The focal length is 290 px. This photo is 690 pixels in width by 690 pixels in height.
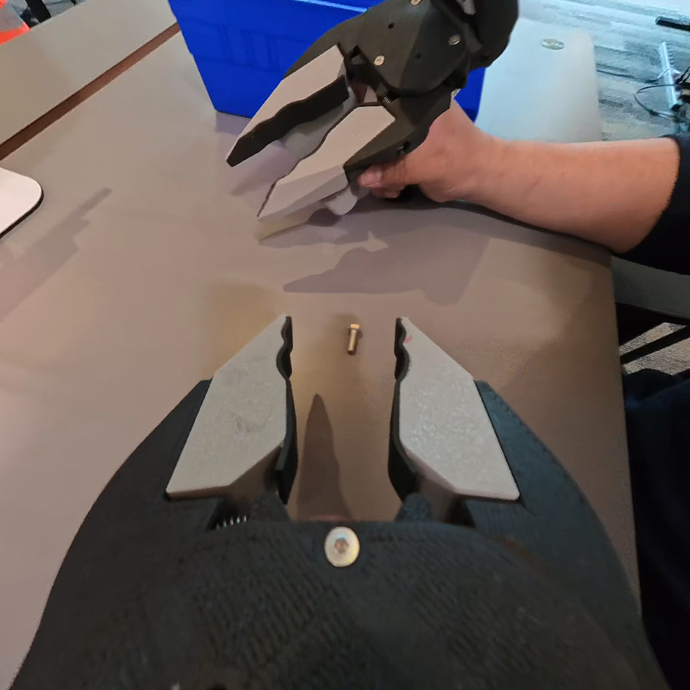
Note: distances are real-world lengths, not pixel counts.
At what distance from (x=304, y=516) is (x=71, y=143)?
0.42 metres

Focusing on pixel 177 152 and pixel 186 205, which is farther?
pixel 177 152

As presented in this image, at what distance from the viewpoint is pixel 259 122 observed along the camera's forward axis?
0.632ft

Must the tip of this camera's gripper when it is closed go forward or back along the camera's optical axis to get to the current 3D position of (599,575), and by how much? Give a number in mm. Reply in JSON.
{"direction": "back", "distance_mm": 103}

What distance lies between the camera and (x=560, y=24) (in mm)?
2309

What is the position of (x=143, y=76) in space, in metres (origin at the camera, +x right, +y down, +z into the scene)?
(-0.249, -0.331, 0.358)

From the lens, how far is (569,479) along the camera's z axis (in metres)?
0.07

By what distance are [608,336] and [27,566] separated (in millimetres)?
404

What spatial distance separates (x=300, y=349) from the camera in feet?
0.70

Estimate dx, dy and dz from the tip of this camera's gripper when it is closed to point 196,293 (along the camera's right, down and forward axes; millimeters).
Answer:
(-117, -26, 77)

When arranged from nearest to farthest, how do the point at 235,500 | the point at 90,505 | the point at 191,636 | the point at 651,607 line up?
the point at 191,636 < the point at 235,500 < the point at 90,505 < the point at 651,607

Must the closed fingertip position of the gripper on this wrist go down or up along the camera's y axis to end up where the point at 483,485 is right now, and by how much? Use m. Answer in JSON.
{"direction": "down", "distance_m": 0.045}

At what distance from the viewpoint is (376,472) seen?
0.18m

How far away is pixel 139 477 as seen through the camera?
0.06m

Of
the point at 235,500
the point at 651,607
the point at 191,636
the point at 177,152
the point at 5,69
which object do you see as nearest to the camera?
the point at 191,636

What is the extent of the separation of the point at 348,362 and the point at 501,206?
0.21 meters

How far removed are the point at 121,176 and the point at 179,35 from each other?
301 millimetres

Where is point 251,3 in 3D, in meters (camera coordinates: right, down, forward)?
(-0.076, -0.280, 0.237)

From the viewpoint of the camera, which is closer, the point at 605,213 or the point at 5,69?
the point at 605,213

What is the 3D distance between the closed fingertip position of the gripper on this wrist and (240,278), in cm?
12.7

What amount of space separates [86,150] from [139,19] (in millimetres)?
307

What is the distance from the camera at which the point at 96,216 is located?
259 mm

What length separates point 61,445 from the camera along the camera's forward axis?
7.02 inches

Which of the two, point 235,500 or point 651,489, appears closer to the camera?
point 235,500

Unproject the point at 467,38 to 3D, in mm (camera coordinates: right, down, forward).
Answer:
(69, -173, 164)

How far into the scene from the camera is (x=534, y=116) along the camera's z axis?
0.36 meters

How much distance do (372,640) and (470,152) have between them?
0.947 ft
